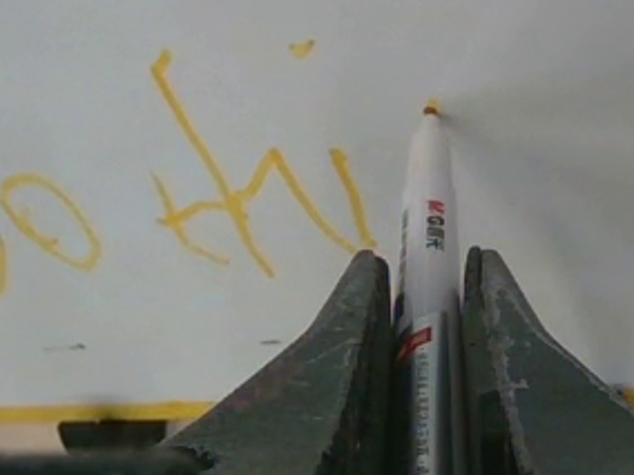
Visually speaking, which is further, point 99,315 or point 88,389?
point 88,389

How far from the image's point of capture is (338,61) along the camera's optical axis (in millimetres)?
204

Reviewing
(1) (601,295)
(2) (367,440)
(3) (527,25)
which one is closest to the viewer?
(2) (367,440)

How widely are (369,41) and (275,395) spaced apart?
119mm

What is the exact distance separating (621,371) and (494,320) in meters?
0.14

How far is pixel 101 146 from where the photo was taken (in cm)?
24.4

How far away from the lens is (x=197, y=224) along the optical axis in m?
0.25

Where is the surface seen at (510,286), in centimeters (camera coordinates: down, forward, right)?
(0.6, 12.5, 2.5)

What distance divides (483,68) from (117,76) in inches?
3.42

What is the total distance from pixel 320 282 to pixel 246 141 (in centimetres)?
4.3

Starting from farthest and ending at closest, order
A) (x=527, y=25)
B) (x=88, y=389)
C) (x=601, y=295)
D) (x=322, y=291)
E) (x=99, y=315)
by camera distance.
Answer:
(x=88, y=389) > (x=99, y=315) > (x=322, y=291) > (x=601, y=295) > (x=527, y=25)

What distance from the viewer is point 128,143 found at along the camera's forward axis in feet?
0.79

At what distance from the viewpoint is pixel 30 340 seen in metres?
0.30

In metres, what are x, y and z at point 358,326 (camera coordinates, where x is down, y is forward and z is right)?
(0.010, 0.111, 0.005)

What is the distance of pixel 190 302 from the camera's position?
10.63 inches

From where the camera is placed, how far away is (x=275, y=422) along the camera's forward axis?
8.7cm

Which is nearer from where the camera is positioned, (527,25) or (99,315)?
(527,25)

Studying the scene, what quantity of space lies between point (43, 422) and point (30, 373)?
22 millimetres

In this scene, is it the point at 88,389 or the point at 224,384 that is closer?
the point at 224,384

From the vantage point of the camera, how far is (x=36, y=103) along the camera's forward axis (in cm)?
24.2

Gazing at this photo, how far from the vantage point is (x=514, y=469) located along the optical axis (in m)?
0.07

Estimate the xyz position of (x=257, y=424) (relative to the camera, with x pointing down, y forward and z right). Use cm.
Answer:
(1.6, 8.6, -0.5)

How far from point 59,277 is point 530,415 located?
0.705 ft
